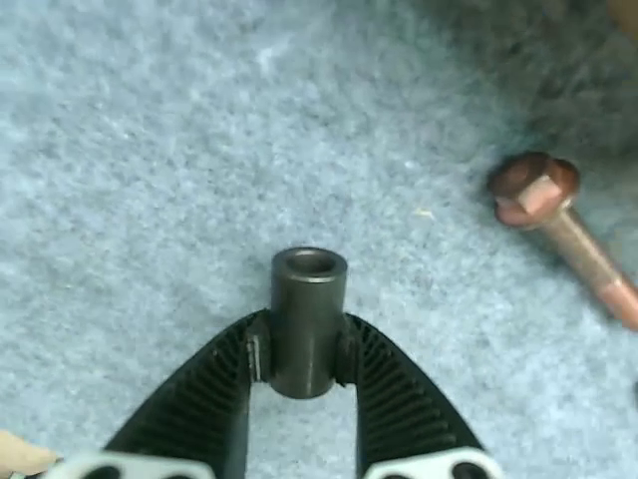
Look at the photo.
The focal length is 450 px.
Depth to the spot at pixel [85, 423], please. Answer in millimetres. 160 mm.
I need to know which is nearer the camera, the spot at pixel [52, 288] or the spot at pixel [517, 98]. The spot at pixel [517, 98].
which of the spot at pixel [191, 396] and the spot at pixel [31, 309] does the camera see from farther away The spot at pixel [31, 309].
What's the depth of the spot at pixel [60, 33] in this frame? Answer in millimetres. 96 mm.
